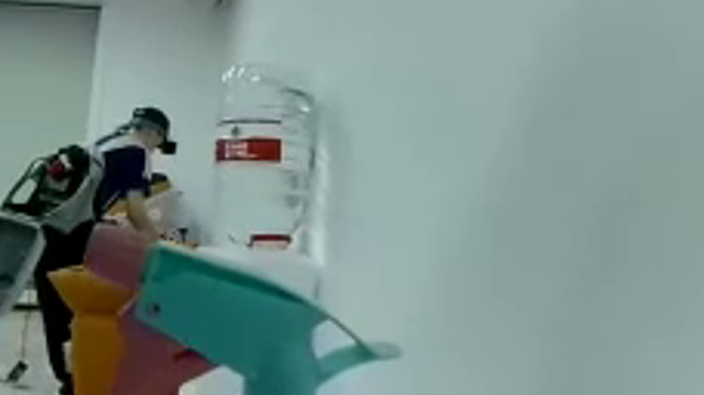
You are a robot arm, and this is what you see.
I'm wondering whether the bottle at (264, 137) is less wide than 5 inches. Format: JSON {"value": false}
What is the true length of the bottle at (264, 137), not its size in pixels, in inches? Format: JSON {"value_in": 17.0}
